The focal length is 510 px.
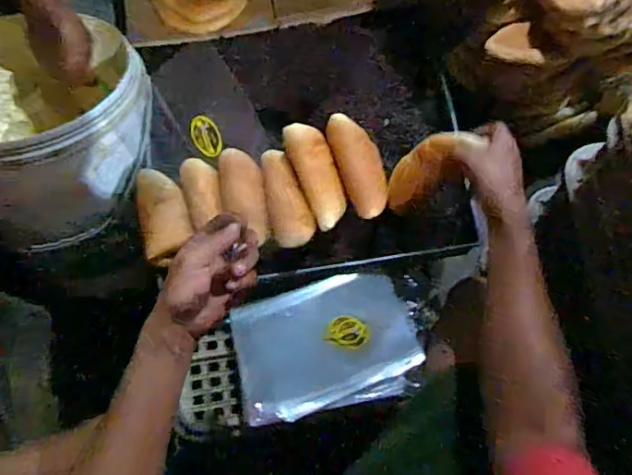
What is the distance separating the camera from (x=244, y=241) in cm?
50.8

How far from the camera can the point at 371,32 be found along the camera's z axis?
2.689 ft

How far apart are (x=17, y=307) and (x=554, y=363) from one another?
0.674 meters

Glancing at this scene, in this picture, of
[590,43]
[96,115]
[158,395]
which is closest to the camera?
[158,395]

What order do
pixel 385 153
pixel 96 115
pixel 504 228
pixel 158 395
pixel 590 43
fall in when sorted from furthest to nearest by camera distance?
pixel 590 43, pixel 385 153, pixel 96 115, pixel 504 228, pixel 158 395

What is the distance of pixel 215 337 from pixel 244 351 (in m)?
0.073

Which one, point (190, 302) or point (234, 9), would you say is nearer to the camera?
point (190, 302)

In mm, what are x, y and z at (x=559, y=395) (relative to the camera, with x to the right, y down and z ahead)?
(221, 143, 465)

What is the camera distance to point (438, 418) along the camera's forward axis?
63.1 centimetres

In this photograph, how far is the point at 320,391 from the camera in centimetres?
67.0

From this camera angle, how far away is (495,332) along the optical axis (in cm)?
53.3

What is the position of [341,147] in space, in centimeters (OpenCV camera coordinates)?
(3.5, -12.3, 70.1)

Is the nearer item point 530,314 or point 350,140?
point 530,314

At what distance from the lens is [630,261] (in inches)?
20.60

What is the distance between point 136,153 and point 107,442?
16.90 inches

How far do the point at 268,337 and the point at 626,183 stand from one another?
45.4 centimetres

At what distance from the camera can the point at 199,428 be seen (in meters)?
0.697

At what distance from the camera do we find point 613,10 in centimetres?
81.0

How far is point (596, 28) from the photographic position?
83.3 centimetres

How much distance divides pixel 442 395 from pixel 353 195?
282 millimetres

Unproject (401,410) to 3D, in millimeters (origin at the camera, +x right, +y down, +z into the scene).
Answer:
(111, 224, 663)

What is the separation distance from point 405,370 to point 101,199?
1.608 feet

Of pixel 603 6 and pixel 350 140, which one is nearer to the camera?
pixel 350 140
